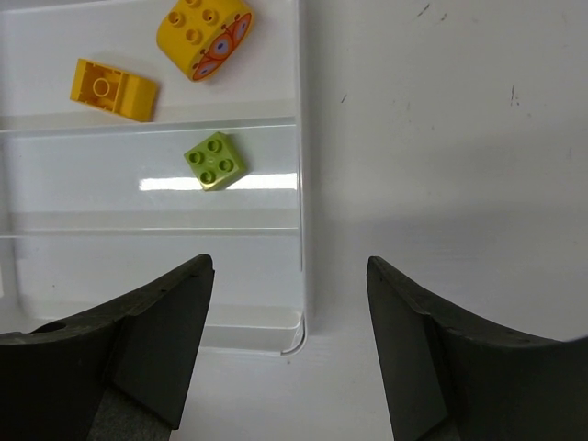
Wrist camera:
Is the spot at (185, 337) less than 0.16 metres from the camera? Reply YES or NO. YES
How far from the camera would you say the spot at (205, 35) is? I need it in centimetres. around 23 centimetres
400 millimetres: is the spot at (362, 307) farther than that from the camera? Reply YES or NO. NO
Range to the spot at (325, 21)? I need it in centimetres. around 26 centimetres
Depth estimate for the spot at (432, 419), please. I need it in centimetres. around 8 centimetres
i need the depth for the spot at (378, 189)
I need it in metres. around 0.27 metres
